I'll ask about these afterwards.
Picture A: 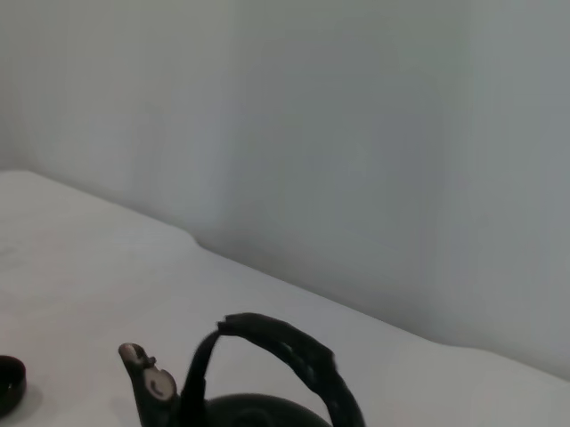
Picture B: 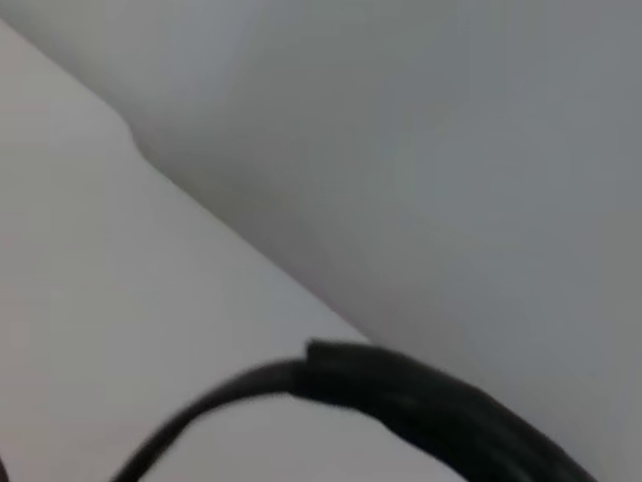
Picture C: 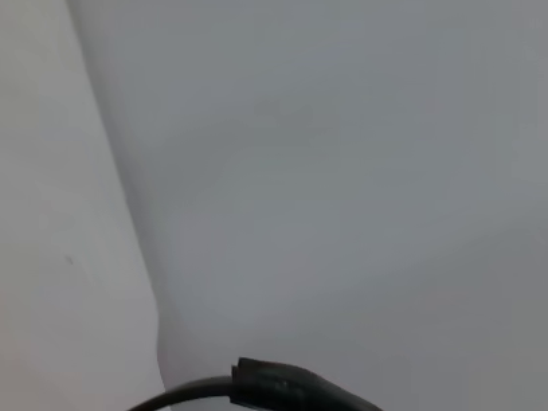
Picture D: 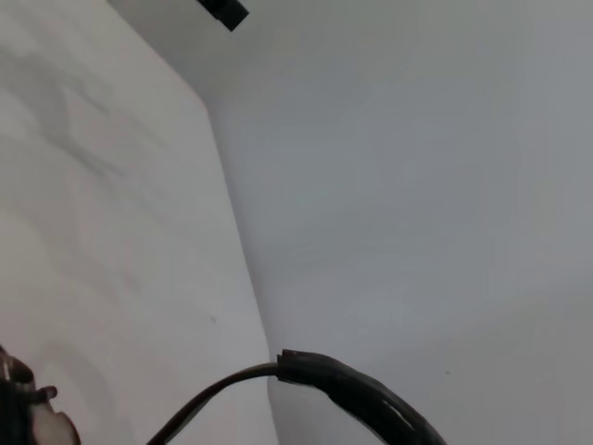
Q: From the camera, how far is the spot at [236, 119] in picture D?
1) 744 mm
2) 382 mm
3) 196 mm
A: 1
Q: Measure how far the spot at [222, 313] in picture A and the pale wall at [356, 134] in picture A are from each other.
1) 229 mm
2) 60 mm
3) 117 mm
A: 1
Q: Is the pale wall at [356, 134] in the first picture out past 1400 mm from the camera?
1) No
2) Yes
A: 1
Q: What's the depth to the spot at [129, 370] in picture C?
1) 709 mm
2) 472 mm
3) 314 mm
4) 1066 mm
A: 2
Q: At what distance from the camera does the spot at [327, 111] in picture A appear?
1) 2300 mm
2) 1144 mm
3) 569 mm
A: 3
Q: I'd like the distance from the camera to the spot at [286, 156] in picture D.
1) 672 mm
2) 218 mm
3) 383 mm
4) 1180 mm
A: 1
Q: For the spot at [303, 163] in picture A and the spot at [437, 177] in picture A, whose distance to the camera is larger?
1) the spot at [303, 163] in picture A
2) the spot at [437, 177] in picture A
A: 1
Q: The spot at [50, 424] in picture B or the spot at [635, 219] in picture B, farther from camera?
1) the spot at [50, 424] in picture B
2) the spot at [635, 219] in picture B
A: 2
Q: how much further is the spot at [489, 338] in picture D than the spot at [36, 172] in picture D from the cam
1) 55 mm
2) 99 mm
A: 2
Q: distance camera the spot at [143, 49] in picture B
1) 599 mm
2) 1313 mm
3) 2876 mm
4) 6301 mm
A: 1
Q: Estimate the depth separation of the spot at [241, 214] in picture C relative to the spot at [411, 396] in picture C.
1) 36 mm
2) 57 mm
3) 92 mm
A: 3
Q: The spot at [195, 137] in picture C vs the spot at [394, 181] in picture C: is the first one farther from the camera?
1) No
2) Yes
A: 2
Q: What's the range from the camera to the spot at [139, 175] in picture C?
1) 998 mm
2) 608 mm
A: 2
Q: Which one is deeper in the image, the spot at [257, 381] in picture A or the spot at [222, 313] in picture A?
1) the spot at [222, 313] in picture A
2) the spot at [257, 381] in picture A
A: 1
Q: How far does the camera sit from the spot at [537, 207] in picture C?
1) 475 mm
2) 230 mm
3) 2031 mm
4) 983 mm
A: 1
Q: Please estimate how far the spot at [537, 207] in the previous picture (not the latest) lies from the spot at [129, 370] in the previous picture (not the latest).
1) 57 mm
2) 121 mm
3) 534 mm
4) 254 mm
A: 4
